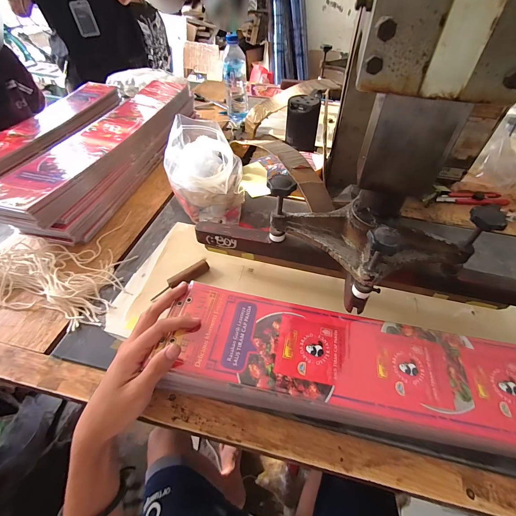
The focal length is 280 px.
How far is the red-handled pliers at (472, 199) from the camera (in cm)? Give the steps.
Edges: (436, 196), (509, 201)
True size parallel to the image plane ≈ 16.3 cm
Size in the image = √((509 − 436)² + (201 − 196)²) = 73 px
Distance = focal length × true size ÷ size in the image = 280 × 16.3 ÷ 73 = 62.5 cm
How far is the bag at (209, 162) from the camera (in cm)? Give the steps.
Edges: (203, 120), (203, 222)
True size parallel to the image plane ≈ 18.9 cm
Size in the image = 222 − 120 = 102 px
Distance = focal length × true size ÷ size in the image = 280 × 18.9 ÷ 102 = 51.9 cm
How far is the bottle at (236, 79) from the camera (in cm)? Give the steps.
Edges: (232, 32), (236, 125)
True size parallel to the image plane ≈ 26.9 cm
Size in the image = √((236 − 232)² + (125 − 32)²) = 93 px
Distance = focal length × true size ÷ size in the image = 280 × 26.9 ÷ 93 = 81.0 cm
